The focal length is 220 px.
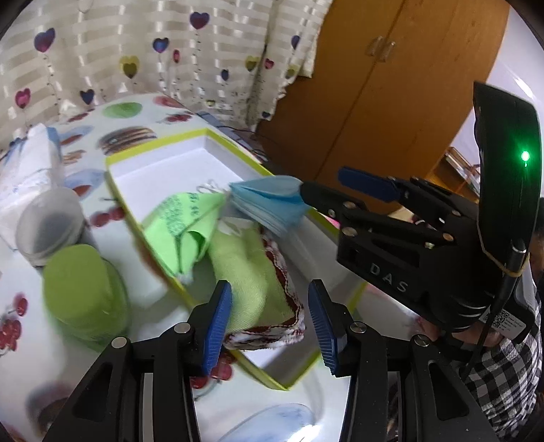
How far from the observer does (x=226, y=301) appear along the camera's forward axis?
10.3 cm

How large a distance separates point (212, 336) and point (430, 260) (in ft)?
0.323

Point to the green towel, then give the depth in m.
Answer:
(249, 272), 0.144 m

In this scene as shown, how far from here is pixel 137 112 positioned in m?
0.330

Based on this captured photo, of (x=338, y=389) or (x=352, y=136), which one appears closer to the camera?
(x=338, y=389)

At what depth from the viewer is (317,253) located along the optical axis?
202 mm

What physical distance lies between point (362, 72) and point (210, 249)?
86.9 cm

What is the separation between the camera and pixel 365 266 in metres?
0.093

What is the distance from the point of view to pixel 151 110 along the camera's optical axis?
13.51 inches

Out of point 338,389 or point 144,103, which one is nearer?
point 338,389

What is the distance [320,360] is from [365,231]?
0.127 metres

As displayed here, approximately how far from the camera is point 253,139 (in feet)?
2.584

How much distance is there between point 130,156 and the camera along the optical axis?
0.699 feet

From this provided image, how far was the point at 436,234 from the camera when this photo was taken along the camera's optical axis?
0.307ft

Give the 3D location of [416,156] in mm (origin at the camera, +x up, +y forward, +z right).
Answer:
(247, 677, 544)

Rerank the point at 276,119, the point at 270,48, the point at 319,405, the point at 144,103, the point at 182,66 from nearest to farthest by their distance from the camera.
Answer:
1. the point at 319,405
2. the point at 144,103
3. the point at 182,66
4. the point at 270,48
5. the point at 276,119

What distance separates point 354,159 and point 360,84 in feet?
1.058

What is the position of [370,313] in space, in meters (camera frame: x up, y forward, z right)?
(-0.097, 0.201, 0.105)
